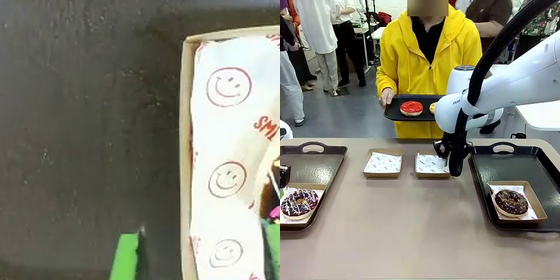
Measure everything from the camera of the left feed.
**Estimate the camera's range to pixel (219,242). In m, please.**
0.189

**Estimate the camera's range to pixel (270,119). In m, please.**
0.165

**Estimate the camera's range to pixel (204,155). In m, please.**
0.169

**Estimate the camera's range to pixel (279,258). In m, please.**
0.118

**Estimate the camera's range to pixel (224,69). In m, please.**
0.156

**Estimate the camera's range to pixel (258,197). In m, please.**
0.173

